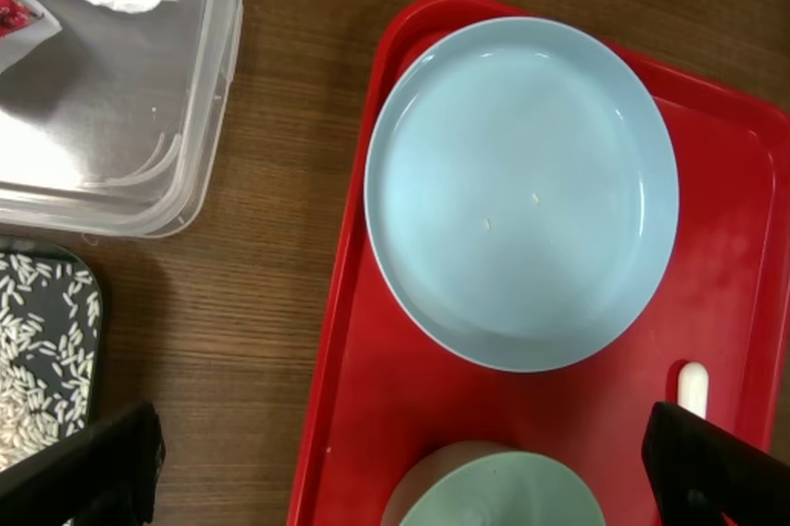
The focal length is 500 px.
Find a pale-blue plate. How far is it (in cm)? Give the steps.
Pixel: (520, 189)
Edges: (522, 17), (522, 371)
Apparent size = 371 − 17 = 354 px
True size ≈ 18.7 cm
Depth = focal length × true size / apparent size = 500 × 18.7 / 354 = 26.4 cm
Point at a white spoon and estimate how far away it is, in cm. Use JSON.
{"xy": [694, 387], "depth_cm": 30.9}
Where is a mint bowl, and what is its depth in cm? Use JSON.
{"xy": [499, 494], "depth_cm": 27.3}
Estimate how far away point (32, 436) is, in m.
0.215
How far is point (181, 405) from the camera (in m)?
0.236
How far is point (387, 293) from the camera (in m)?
0.260
